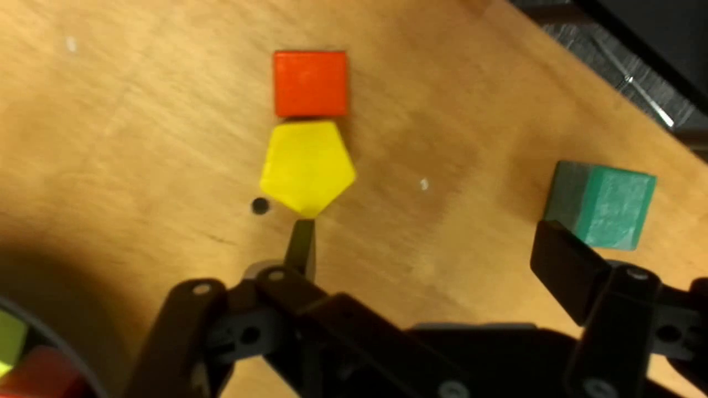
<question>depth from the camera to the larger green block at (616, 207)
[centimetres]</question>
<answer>Close to 20.3 cm.</answer>
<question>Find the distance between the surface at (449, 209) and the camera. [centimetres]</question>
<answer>Roughly 22.1 cm.</answer>
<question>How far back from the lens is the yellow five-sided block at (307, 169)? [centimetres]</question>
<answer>The depth is 16.5 cm.</answer>
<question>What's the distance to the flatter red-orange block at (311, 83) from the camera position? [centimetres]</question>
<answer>About 18.1 cm.</answer>
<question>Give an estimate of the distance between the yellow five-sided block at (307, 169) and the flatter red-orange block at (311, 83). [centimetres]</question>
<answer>That's roughly 4.3 cm.</answer>
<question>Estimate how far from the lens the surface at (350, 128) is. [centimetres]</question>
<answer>That's 20.5 cm.</answer>
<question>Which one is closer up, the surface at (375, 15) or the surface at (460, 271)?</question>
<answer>The surface at (375, 15) is nearer the lens.</answer>
